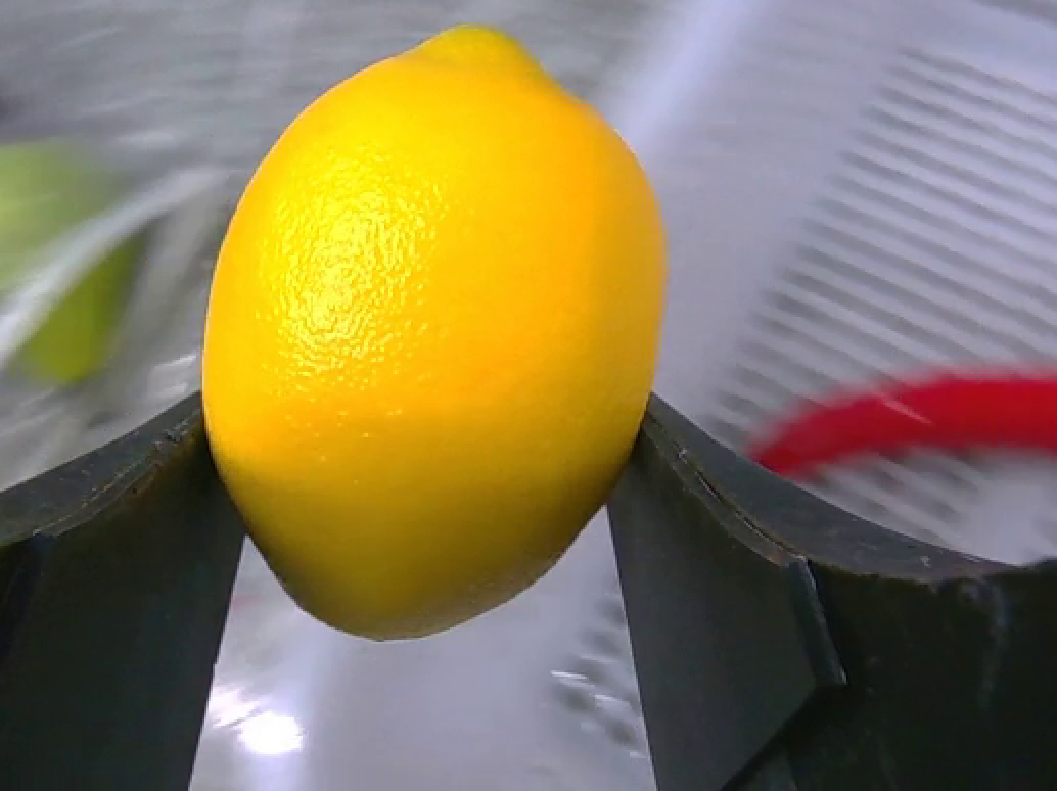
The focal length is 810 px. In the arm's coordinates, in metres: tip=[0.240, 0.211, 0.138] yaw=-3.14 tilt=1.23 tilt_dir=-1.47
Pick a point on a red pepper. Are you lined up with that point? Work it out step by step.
Red pepper: at (1010, 411)
Going straight down, the gripper lands at: (428, 395)
Error right in the picture ~ 0.138 m
Error up in the picture ~ 0.014 m
Picture right, in the arm's axes = (cos(yaw), sin(yaw)) = (cos(-3.14), sin(-3.14)) = (-1.000, -0.002)
Picture up, in the arm's axes = (-sin(yaw), cos(yaw)) = (0.002, -1.000)
Move = error right * picture right + error up * picture up = 0.138 * (-1.000, -0.002) + 0.014 * (0.002, -1.000) = (-0.138, -0.014) m
Goal = tip + move = (0.240, 0.211) + (-0.138, -0.014) = (0.102, 0.197) m
Length of the move = sqrt((-0.138)**2 + (-0.014)**2) = 0.139 m
Lined up (within 0.02 m)? 0.139 >= 0.02, so no
